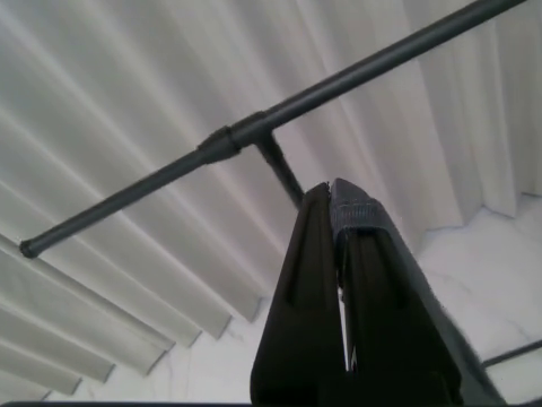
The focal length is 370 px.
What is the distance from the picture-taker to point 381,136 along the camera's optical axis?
114.1cm

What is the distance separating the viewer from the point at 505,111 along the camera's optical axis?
3.438 ft

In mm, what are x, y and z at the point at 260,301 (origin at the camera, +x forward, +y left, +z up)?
(1661, 45, -443)

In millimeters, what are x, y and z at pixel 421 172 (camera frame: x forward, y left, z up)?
(1274, -542, 110)

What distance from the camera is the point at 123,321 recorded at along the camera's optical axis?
158.2 cm

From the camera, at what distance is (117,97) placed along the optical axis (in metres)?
0.938

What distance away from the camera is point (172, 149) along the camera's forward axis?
3.616 feet

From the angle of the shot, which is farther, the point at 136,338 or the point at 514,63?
the point at 136,338

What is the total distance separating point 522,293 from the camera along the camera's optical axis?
115.3 cm

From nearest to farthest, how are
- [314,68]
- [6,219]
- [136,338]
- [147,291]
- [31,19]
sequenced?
[31,19], [314,68], [6,219], [147,291], [136,338]

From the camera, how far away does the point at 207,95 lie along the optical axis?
1.016 m

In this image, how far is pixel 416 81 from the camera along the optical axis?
101.0cm

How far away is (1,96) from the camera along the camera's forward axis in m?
0.904

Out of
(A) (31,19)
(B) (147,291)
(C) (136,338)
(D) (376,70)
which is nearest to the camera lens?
(D) (376,70)

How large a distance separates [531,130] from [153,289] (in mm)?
1469

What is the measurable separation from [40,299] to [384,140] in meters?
1.384

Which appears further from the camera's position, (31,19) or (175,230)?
(175,230)

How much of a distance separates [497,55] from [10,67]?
1.200 metres

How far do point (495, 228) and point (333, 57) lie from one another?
3.071 feet

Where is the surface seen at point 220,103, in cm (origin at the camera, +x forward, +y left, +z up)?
(105.0, 13.9, 28.1)

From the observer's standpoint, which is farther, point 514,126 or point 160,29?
point 514,126

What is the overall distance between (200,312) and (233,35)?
1151mm

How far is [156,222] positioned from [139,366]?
2.764 feet
